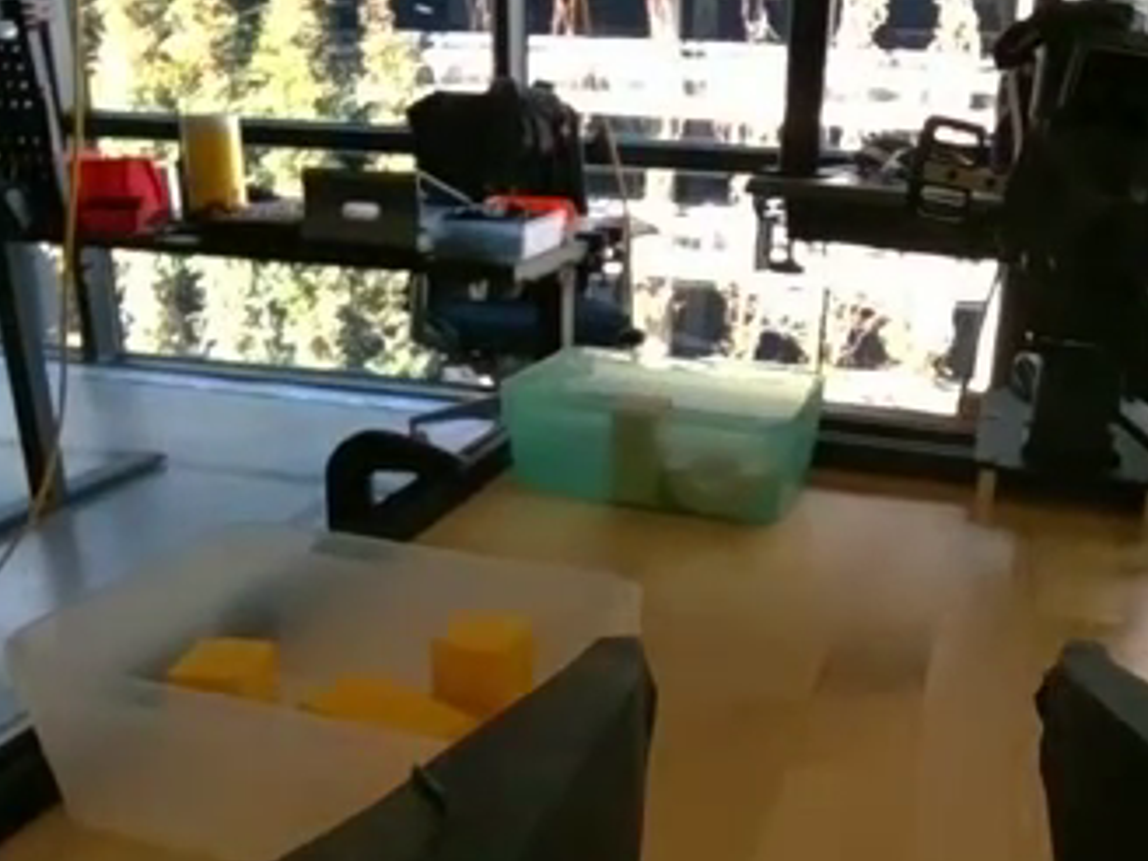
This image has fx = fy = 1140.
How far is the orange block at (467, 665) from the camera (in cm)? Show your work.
True span ≈ 3.8 cm
Edges: (432, 665), (533, 665)
Span in the image = 533 - 432 = 101 px
Distance = focal length × true span / span in the image = 1140 × 3.8 / 101 = 42.9 cm
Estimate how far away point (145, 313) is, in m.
3.82
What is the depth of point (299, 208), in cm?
226.8
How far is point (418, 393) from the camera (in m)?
3.69
